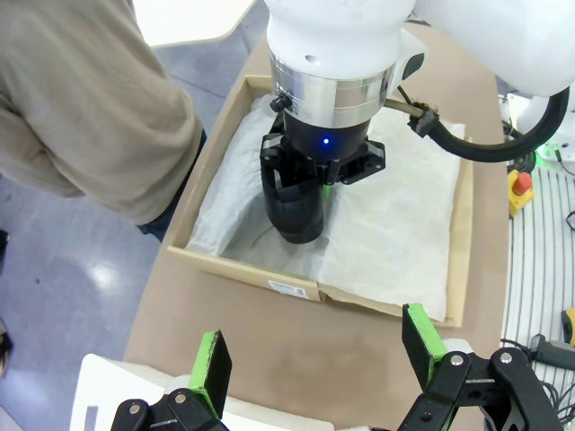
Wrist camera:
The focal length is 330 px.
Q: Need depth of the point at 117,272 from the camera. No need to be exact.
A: 1.66 meters
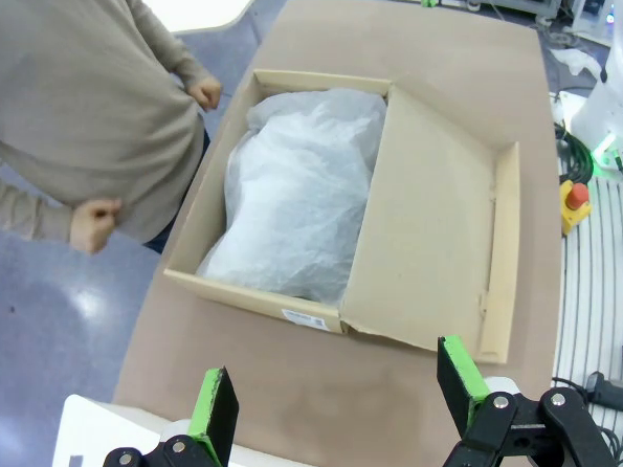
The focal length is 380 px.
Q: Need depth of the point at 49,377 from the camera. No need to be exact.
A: 1.52 meters
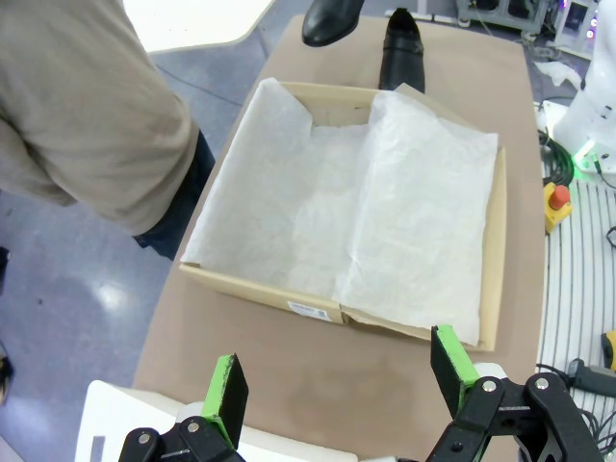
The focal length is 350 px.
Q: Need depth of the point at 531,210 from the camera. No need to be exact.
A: 0.50 meters
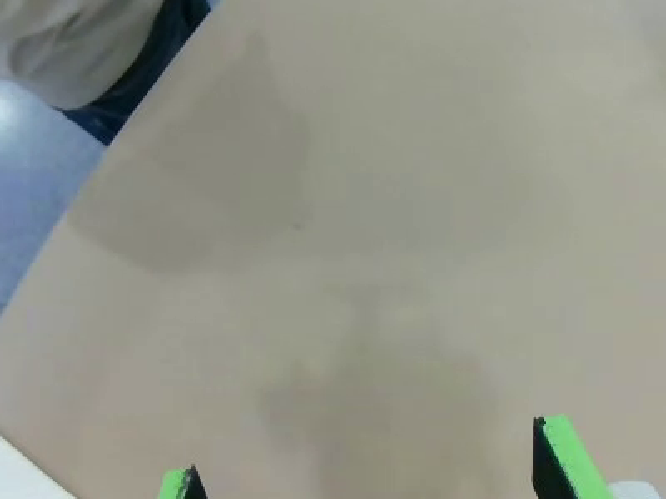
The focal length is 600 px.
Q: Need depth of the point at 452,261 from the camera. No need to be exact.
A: 0.47 meters
